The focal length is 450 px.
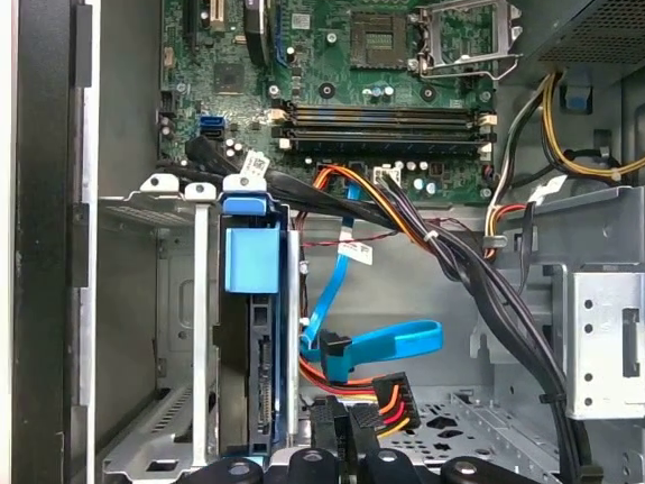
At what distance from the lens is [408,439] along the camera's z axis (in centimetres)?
26.2

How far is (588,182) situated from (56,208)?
30.5 centimetres

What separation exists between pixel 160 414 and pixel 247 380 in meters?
0.10

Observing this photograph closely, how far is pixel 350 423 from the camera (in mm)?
146

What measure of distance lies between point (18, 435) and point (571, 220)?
0.27 meters

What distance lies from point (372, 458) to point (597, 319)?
4.89 inches

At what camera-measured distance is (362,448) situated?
125 millimetres

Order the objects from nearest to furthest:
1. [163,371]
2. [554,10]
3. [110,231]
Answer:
[110,231], [554,10], [163,371]

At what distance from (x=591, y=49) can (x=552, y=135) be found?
0.06 m

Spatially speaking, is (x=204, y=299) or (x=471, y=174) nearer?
(x=204, y=299)

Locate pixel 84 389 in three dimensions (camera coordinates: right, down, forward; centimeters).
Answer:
(-9.0, 5.5, 16.3)

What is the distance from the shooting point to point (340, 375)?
0.21m

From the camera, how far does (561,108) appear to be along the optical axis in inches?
13.77

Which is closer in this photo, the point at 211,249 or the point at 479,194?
the point at 211,249

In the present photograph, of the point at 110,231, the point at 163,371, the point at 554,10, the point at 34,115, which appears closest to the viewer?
the point at 34,115

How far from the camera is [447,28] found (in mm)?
334

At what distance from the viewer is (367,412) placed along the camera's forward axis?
0.504 ft

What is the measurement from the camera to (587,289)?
0.18 m

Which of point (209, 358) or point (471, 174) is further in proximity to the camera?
point (471, 174)

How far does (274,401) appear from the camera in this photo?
18.6cm

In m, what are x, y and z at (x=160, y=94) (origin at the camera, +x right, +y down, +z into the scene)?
(-0.114, -0.103, 0.312)

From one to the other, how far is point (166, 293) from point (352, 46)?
22.8cm

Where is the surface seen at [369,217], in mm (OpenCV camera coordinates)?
(29, -15, 274)
